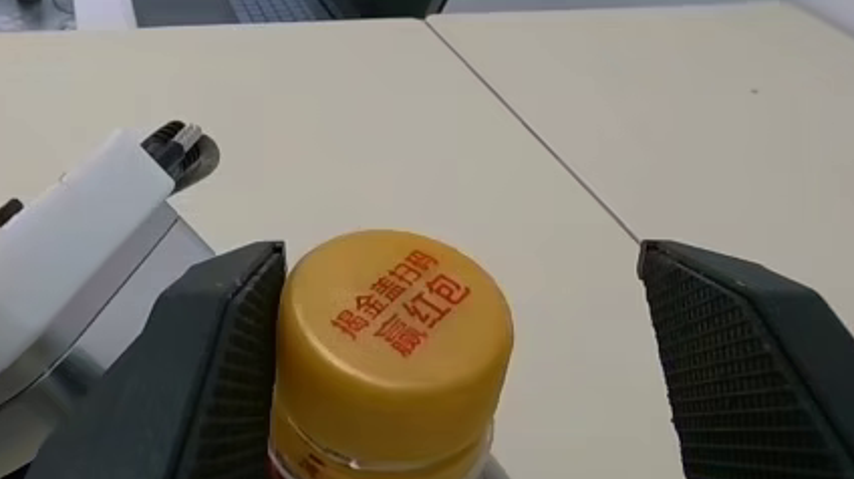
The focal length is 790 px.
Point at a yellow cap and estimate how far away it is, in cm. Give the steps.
Pixel: (395, 327)
Endpoints: (278, 364), (501, 376)
Span in the image = √((501 − 278)² + (376 − 364)²) = 223 px
Physical span ≈ 2.5 cm
Distance from the camera = focal length × physical span / span in the image = 790 × 2.5 / 223 = 8.9 cm
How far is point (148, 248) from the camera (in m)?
0.12
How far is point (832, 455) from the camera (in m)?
0.06
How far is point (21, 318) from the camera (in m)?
0.11
